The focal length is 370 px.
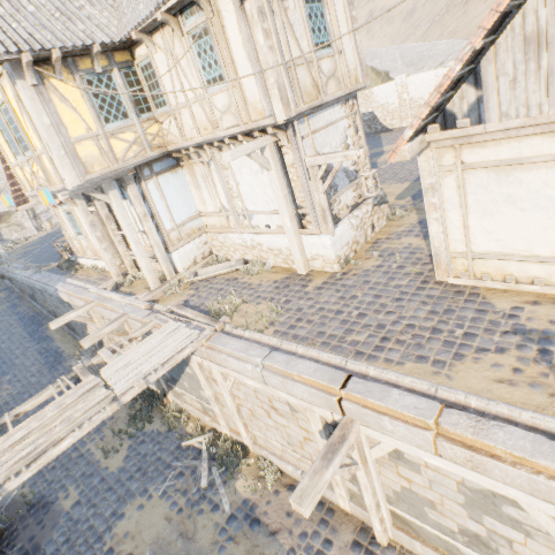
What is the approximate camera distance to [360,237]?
10356mm

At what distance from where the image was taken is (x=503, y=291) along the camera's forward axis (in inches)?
281

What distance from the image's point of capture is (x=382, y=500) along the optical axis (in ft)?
22.3

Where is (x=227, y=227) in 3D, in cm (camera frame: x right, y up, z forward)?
(-165, 168, 1190)

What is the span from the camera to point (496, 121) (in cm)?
568

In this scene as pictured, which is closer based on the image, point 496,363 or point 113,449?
point 496,363

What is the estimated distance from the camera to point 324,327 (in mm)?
7747

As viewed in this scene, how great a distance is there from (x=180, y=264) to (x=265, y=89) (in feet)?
20.8

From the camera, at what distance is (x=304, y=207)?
371 inches

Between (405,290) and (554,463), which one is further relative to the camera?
(405,290)

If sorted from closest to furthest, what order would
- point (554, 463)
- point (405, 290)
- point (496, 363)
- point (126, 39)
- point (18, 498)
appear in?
point (554, 463) → point (496, 363) → point (405, 290) → point (126, 39) → point (18, 498)

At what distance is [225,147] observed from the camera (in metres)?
9.84

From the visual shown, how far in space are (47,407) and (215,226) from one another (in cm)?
691

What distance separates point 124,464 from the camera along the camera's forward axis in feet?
34.6

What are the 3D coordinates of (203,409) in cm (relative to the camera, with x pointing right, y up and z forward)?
(-215, -372, 1086)

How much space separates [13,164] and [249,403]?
32.6 feet

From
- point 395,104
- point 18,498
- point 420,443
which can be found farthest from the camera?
point 395,104

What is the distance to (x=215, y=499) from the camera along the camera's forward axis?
891cm

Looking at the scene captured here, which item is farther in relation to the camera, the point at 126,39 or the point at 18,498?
the point at 18,498

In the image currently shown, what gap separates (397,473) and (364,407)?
1.41m

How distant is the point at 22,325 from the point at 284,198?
1745 centimetres

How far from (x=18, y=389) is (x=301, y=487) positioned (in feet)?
48.9

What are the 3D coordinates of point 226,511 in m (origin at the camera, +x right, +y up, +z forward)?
(-1.15, -5.11, 8.58)
